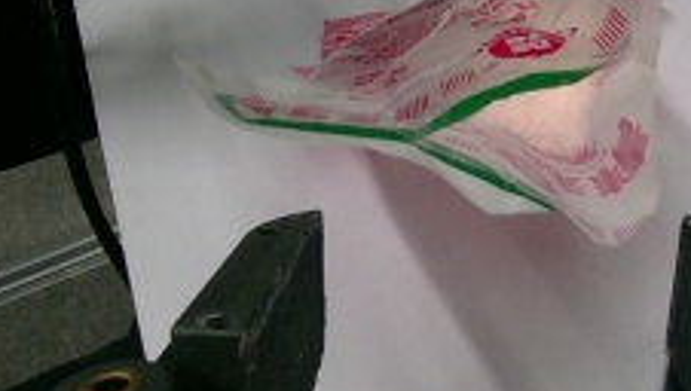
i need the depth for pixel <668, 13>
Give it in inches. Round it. Approximately 12 in
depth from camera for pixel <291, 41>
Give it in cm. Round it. Approximately 36 cm
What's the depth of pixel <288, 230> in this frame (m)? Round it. Approximately 0.10 m
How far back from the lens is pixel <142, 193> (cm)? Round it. Approximately 29 cm
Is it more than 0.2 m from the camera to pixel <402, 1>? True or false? True
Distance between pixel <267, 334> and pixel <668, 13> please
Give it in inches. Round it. Approximately 12 in
